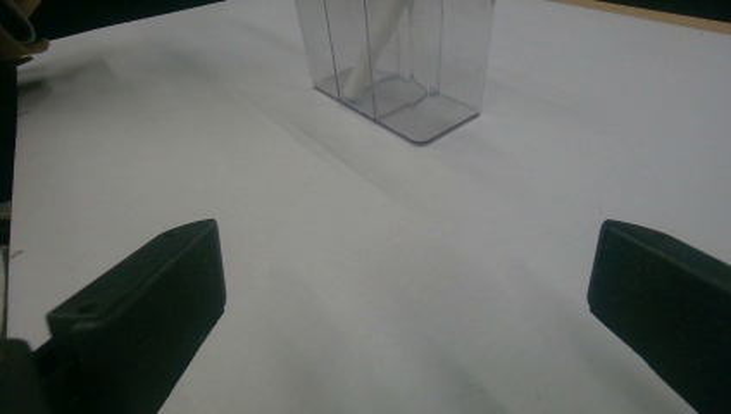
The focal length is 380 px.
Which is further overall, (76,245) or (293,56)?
(293,56)

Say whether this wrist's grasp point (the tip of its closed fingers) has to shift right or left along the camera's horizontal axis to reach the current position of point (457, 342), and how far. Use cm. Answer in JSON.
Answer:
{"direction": "right", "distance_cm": 2.5}

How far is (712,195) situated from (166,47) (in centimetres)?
47.4

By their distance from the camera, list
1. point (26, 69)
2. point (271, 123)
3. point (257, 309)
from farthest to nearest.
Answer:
1. point (26, 69)
2. point (271, 123)
3. point (257, 309)

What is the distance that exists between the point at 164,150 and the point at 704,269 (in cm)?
26.8

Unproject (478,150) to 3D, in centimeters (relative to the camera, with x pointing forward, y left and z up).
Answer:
(22.1, -6.7, 3.3)

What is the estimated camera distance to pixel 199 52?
38.5cm

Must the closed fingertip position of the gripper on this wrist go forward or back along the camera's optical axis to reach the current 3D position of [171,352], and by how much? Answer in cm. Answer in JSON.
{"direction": "back", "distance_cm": 5.0}

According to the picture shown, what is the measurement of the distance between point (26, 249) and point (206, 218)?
0.293 feet

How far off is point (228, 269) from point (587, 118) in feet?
0.76

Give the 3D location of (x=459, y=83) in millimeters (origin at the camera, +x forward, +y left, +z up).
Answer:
(233, -59, 76)

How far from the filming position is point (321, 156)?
229 millimetres

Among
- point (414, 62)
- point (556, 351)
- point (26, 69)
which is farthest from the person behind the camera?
point (26, 69)

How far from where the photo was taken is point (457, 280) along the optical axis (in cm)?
15.4

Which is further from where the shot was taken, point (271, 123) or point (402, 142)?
point (271, 123)

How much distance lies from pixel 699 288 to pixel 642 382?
0.265 ft

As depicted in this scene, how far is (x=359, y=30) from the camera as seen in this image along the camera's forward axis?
216 mm

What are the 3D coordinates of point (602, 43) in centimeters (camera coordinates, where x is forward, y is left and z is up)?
(32.0, -20.4, 14.0)

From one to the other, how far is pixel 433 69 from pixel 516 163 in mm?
72

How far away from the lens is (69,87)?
33.8 cm

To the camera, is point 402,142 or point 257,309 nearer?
point 257,309

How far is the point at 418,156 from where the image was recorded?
221 millimetres

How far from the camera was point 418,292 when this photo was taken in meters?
0.15

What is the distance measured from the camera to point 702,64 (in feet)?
0.90

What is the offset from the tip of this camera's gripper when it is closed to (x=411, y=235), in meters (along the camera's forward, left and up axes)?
(0.063, -0.013, -0.007)

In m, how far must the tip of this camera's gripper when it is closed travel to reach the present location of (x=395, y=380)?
0.05

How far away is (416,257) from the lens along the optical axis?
165 millimetres
